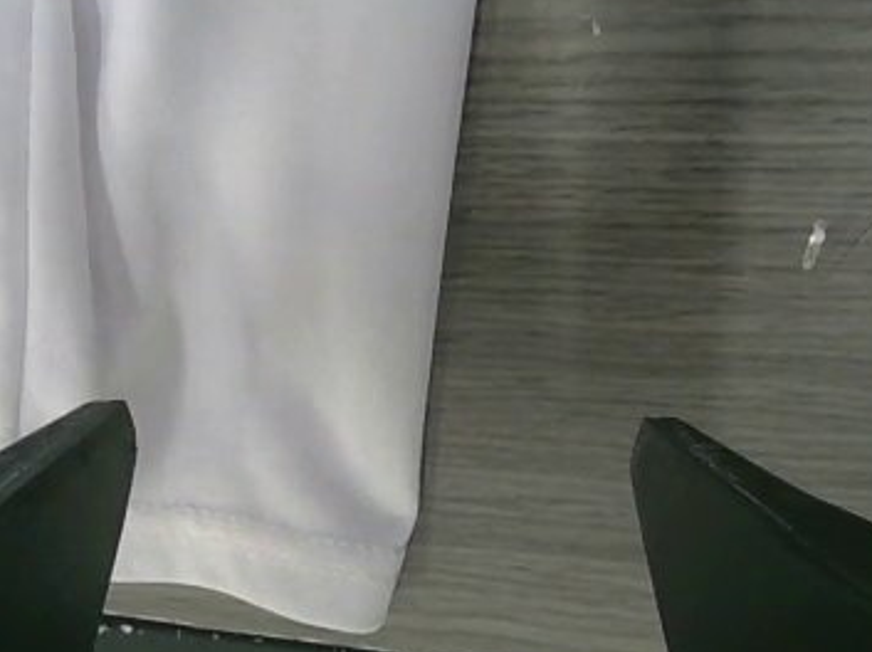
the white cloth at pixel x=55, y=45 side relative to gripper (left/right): left
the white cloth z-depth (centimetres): 19.7
